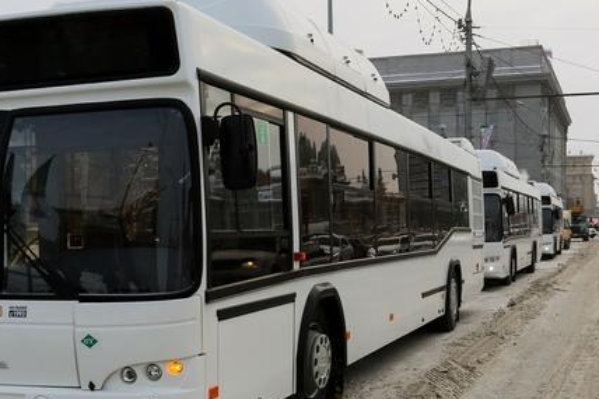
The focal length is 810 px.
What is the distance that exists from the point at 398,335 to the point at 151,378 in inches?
196

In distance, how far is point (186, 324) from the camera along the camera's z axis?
4.60 metres

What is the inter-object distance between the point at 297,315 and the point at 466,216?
24.7 ft

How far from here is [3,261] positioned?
482 centimetres

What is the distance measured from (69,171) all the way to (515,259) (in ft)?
62.5

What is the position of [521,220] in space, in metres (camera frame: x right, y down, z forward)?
(6.51, 0.63, 23.72)

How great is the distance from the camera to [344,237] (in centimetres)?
726

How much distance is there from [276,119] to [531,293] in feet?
43.7

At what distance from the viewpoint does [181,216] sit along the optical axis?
4664 millimetres

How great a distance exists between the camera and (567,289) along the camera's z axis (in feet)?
62.6

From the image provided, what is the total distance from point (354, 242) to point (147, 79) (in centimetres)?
328

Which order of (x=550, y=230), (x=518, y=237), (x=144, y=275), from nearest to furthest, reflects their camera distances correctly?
(x=144, y=275), (x=518, y=237), (x=550, y=230)

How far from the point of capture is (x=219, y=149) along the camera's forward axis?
4.93 metres

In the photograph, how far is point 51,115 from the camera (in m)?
4.91

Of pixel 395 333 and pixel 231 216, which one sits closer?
pixel 231 216

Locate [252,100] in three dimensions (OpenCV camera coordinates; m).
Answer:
(-0.32, -0.68, 5.61)

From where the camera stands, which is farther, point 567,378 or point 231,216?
point 567,378

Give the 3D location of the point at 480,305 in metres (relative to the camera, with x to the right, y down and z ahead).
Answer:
(3.56, 2.09, 15.77)

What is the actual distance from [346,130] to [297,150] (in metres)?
1.31

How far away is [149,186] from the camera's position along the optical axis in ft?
15.4

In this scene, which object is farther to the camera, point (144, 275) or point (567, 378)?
point (567, 378)

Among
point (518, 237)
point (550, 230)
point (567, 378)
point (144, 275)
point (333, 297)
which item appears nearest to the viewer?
point (144, 275)

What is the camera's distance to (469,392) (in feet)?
25.1
